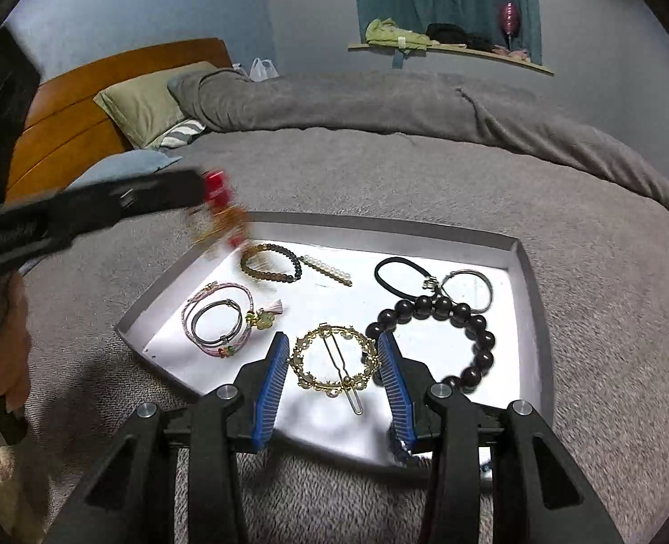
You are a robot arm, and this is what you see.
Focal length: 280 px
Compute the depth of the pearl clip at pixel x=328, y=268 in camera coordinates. 25.0 cm
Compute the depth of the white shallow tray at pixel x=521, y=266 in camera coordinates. 18.7 cm
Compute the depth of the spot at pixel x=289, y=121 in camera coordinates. 71.4 cm
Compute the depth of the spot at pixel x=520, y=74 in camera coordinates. 128.4 cm
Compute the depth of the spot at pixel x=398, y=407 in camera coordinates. 7.9 cm
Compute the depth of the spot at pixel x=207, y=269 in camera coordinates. 26.2 cm
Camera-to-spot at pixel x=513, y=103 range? 49.1 cm
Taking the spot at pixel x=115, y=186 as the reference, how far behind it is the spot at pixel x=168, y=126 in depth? 76.2 cm
